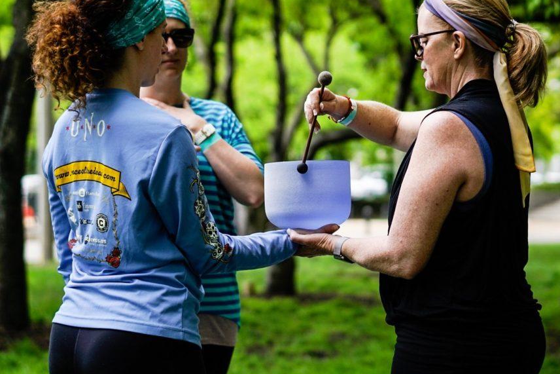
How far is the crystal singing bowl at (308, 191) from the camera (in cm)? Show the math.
Edge pixels: (264, 195), (351, 195)
Actual size ≈ 28.5 cm
Size in pixels = 351 - 264 = 87 px
Focal length ≈ 750 px
Distance = focal length × actual size / size in pixels = 750 × 28.5 / 87 = 245.7 cm
